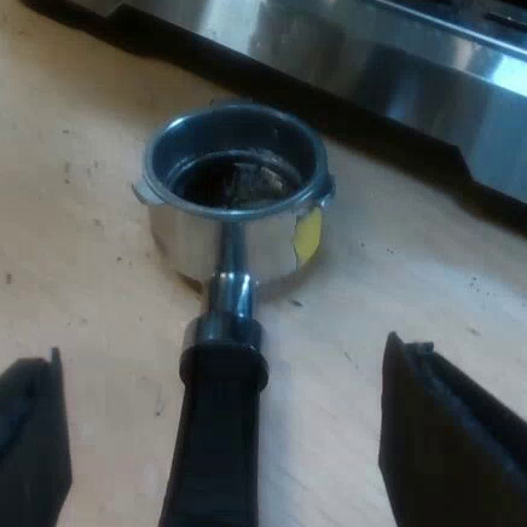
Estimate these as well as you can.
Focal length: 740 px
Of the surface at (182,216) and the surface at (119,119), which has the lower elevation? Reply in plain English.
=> The surface at (119,119) is lower.
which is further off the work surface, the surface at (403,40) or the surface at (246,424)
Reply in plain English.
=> The surface at (403,40) is higher.
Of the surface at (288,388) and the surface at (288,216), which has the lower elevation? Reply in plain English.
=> It's the surface at (288,388).
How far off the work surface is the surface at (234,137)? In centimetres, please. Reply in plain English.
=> Its height is 2.7 centimeters.
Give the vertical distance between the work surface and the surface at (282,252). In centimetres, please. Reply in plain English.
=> It's 2.4 centimeters up.
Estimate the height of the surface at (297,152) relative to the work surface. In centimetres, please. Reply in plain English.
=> Its height is 3.1 centimeters.
